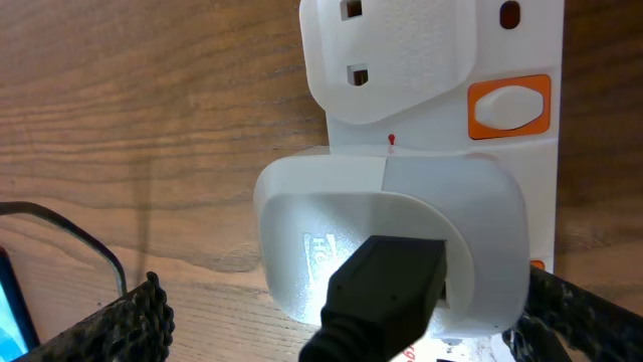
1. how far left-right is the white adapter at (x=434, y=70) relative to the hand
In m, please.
Right by 0.03 m
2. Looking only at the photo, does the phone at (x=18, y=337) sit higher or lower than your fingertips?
Lower
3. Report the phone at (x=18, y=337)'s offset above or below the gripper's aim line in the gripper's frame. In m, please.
Down by 0.17 m
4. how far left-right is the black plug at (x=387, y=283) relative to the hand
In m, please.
Right by 0.01 m
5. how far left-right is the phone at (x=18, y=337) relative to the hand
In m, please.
Left by 0.27 m
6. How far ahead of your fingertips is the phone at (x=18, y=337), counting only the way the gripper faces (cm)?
Roughly 13 cm
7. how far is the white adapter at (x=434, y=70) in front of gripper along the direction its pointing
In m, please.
Roughly 0.02 m
